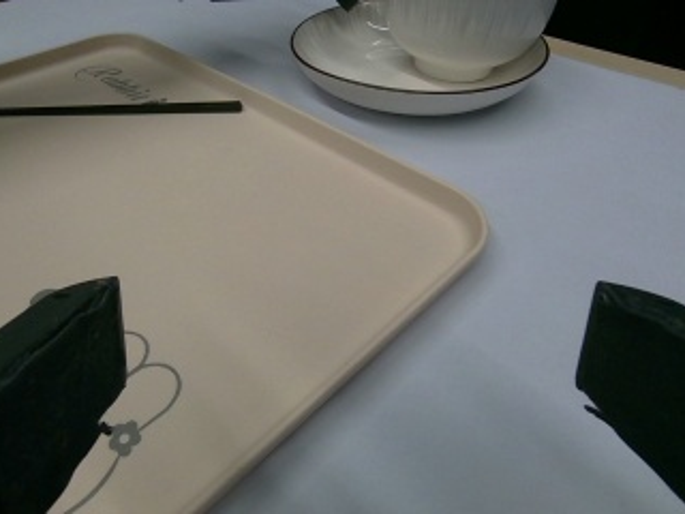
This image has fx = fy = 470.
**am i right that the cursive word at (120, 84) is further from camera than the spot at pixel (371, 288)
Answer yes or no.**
Yes.

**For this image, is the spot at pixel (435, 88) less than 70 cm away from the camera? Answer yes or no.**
Yes.

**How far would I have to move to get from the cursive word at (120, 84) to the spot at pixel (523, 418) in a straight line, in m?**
Roughly 0.348 m.

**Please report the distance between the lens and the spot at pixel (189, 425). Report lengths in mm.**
Roughly 163 mm.

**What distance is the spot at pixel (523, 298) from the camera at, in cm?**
Roughly 21.2 cm.

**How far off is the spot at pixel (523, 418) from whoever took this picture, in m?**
Roughly 0.172 m.

